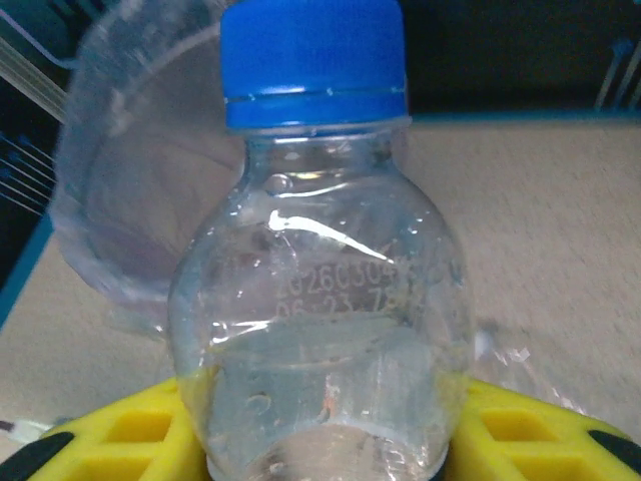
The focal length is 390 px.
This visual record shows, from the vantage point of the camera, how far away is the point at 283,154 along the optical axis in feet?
0.225

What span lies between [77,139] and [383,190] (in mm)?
323

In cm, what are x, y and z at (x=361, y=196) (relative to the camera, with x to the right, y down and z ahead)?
(0.7, -0.8, 7.0)

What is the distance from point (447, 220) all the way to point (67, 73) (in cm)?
72.3

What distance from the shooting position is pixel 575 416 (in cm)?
6.8

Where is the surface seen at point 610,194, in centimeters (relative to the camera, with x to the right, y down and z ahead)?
(34.0, -5.8, 45.6)

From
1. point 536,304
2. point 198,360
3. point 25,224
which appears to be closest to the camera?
point 198,360

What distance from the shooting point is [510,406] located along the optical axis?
7.1cm

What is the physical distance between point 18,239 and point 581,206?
0.936 m

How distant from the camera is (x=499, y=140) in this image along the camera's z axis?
1.742ft

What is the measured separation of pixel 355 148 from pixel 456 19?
1.575ft

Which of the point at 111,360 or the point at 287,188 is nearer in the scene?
the point at 287,188

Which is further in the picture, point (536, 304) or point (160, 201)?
point (536, 304)

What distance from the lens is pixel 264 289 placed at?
0.066m

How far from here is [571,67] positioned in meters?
0.470

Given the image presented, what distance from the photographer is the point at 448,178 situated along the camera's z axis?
1.739 feet

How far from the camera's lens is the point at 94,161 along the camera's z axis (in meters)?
0.318

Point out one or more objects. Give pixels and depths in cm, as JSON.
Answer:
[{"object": "blue cap", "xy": [314, 65], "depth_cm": 6.1}]
